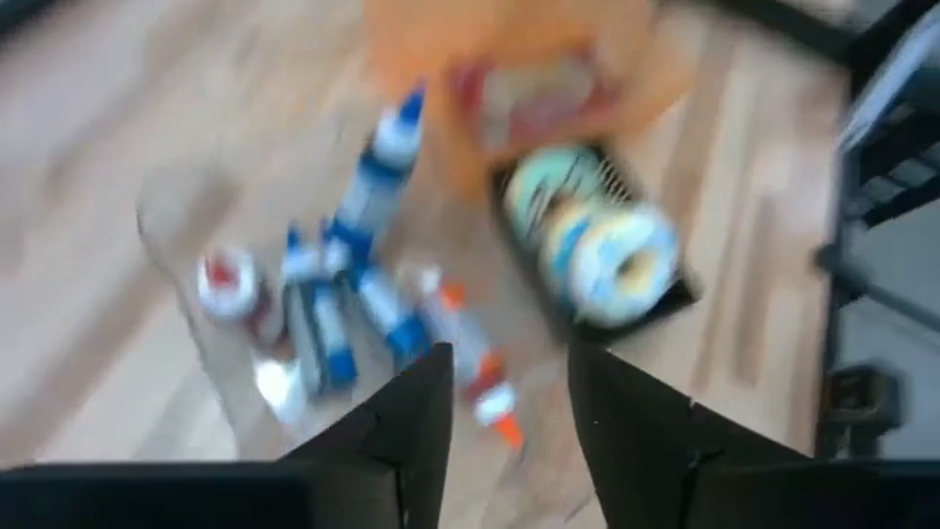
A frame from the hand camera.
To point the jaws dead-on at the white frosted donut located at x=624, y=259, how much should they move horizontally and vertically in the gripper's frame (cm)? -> right: 9.7 cm and down: 5.3 cm
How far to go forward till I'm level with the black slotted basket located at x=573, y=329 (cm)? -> approx. 20.6 cm
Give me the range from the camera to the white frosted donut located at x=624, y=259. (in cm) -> approx. 33.7 cm
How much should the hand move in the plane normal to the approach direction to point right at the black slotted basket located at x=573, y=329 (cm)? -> right: 6.0 cm and down: 10.0 cm
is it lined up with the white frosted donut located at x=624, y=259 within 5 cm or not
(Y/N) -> N
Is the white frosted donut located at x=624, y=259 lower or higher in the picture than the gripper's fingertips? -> higher
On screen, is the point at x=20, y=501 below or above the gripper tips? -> below
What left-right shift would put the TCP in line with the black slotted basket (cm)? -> right: 6.0 cm
